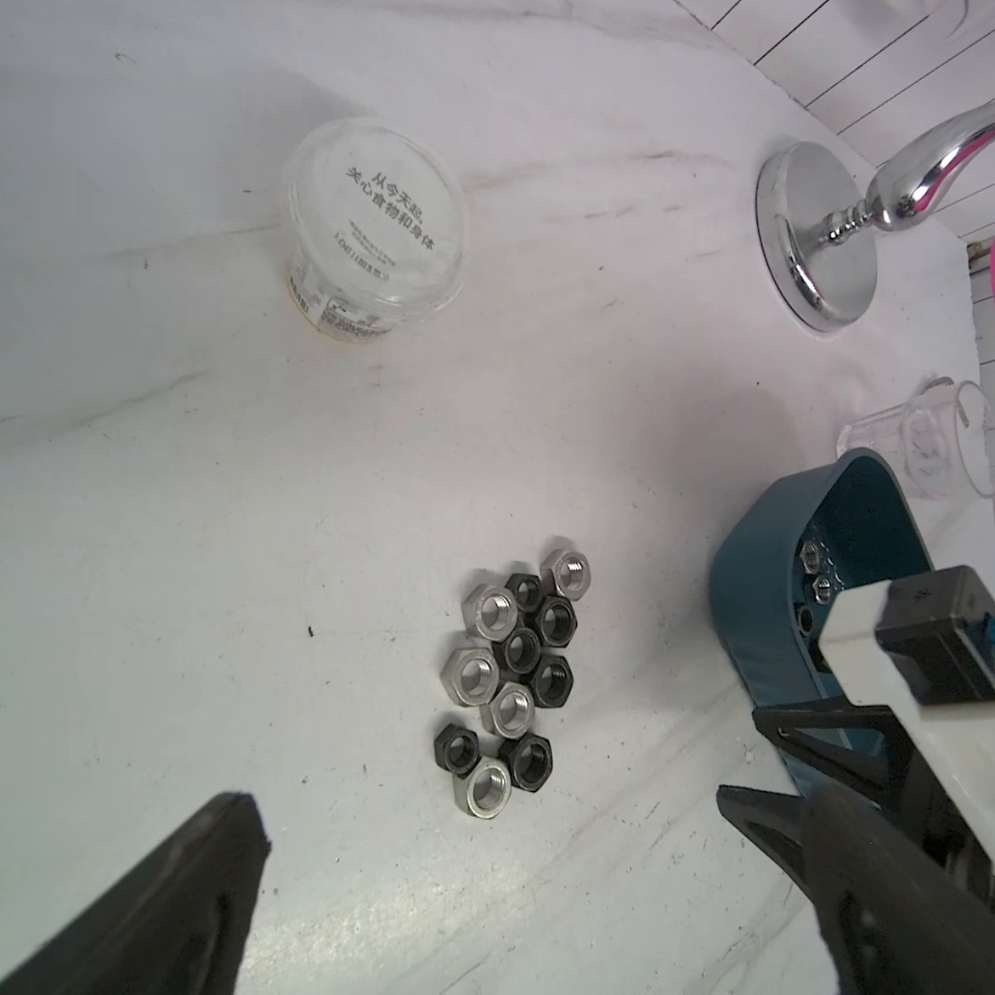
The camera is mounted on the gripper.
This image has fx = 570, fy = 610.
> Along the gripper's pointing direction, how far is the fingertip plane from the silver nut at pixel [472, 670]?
approx. 144 mm
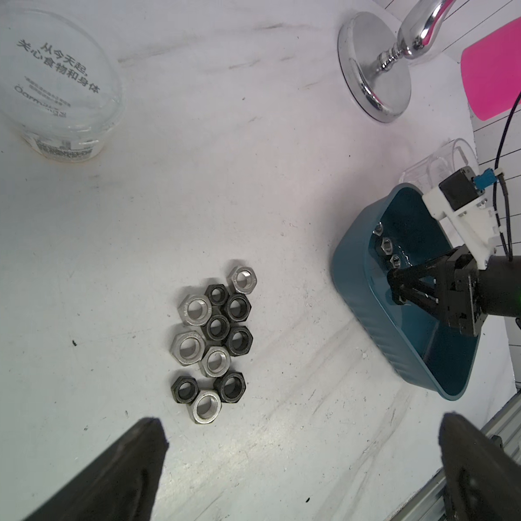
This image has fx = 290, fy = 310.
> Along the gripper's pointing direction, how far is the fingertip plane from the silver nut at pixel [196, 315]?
approx. 139 mm
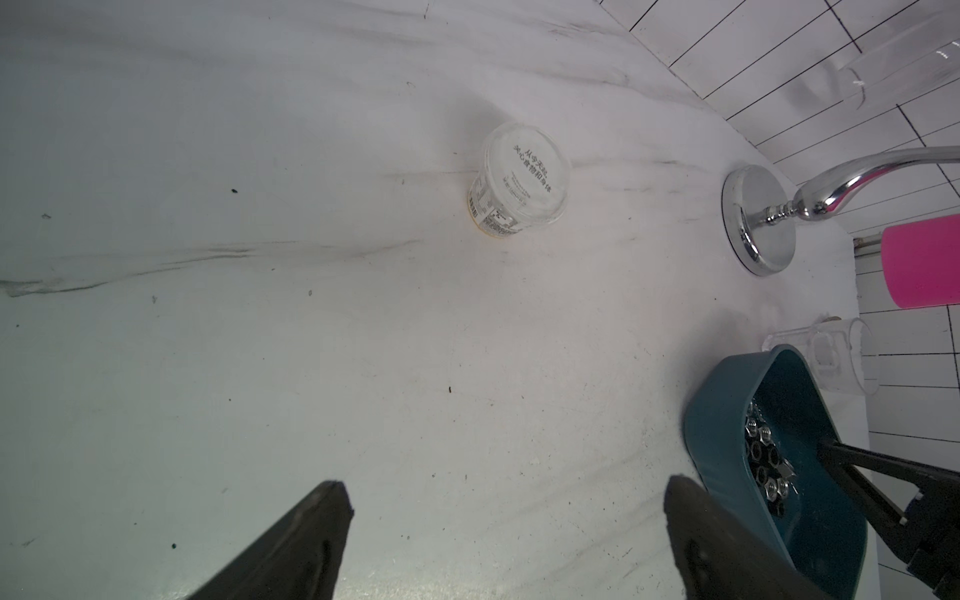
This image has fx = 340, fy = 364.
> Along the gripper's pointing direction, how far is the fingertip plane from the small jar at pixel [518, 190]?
approx. 174 mm
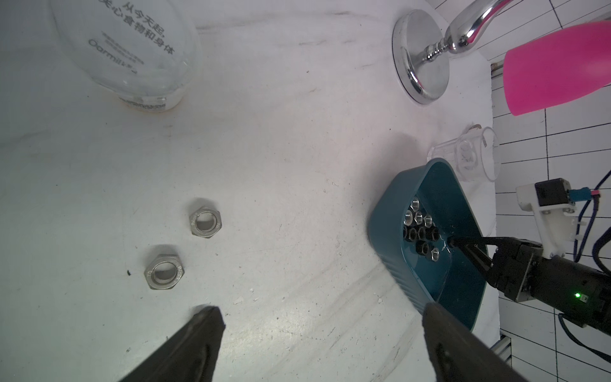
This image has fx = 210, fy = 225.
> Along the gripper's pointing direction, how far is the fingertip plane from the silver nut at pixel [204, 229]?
approx. 93 mm
